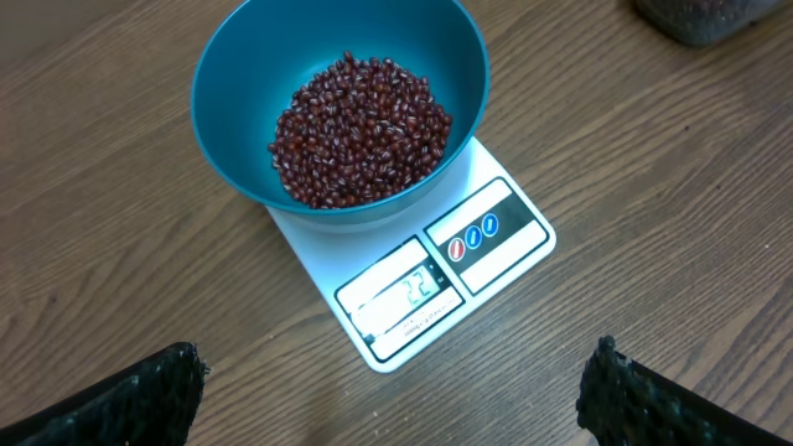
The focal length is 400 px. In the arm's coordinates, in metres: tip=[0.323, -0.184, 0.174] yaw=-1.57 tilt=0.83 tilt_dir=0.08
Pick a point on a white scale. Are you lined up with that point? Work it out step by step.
White scale: at (405, 271)
Spot straight below the gripper: (417, 376)
Offset right in the picture ≈ -0.007 m
Offset up in the picture ≈ 0.065 m
Picture right, in the arm's axes = (cos(yaw), sin(yaw)) = (cos(-1.57), sin(-1.57)) = (0.001, -1.000)
Picture up, in the arm's axes = (-sin(yaw), cos(yaw)) = (1.000, 0.001)
Move = offset right × picture right + offset up × picture up = -0.007 × (0.001, -1.000) + 0.065 × (1.000, 0.001) = (0.065, 0.007) m
New position = tip + move = (0.323, -0.184) + (0.065, 0.007) = (0.388, -0.177) m
Length of the move = √(0.065² + 0.007²) = 0.065 m
Lined up (within 0.02 m)? 0.065 ≥ 0.02, so no
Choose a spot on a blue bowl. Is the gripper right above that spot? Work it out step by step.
Blue bowl: at (279, 41)
Spot straight below the gripper: (417, 376)
Offset right in the picture ≈ -0.091 m
Offset up in the picture ≈ 0.210 m
Picture right, in the arm's axes = (cos(yaw), sin(yaw)) = (cos(-1.57), sin(-1.57)) = (0.001, -1.000)
Picture up, in the arm's axes = (-sin(yaw), cos(yaw)) = (1.000, 0.001)
Move = offset right × picture right + offset up × picture up = -0.091 × (0.001, -1.000) + 0.210 × (1.000, 0.001) = (0.210, 0.091) m
New position = tip + move = (0.323, -0.184) + (0.210, 0.091) = (0.533, -0.093) m
Length of the move = √(0.210² + 0.091²) = 0.229 m
Lined up (within 0.02 m)? 0.229 ≥ 0.02, so no
